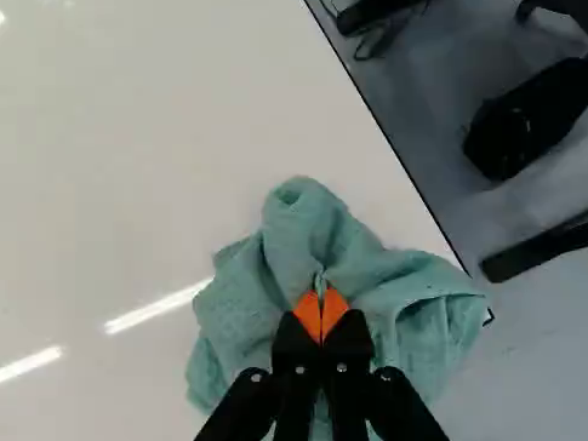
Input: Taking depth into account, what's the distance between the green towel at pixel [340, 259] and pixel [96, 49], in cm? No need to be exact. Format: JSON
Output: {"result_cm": 32}
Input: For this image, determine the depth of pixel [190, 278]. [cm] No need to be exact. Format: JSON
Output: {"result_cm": 23}
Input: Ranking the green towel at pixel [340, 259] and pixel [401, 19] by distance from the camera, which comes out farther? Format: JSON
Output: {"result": "pixel [401, 19]"}
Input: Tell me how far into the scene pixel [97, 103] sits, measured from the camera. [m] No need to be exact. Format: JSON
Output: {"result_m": 0.29}
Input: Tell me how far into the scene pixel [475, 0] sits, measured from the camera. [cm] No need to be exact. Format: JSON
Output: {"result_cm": 120}
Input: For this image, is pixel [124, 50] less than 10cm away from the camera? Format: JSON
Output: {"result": false}
